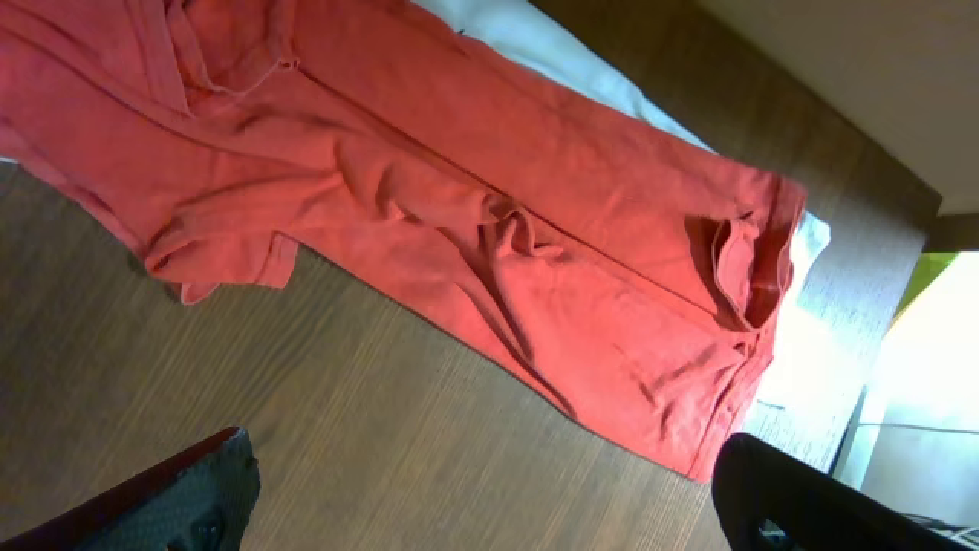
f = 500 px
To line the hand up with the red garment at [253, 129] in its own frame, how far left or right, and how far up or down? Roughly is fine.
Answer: It's 129 millimeters to the left and 31 millimeters up.
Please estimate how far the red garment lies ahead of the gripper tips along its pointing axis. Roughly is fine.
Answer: Looks like 207 millimeters.
